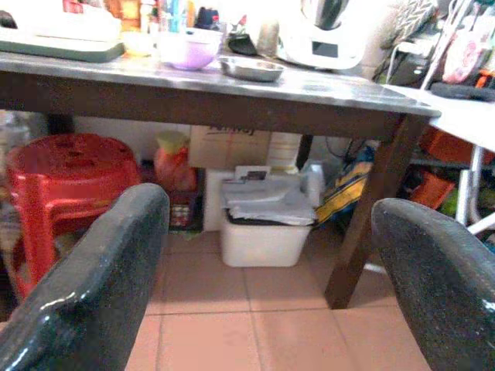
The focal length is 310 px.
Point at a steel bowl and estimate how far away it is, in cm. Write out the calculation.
Location: (246, 69)
Edge pixels: (221, 66), (282, 73)
Size in pixels = √((282 - 221)² + (73 - 66)²) = 61 px
Actual size ≈ 13.1 cm
Depth = focal length · actual size / size in pixels = 310 · 13.1 / 61 = 66.6 cm
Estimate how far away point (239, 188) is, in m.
1.186
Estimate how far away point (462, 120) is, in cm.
66.7
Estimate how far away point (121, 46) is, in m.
0.741
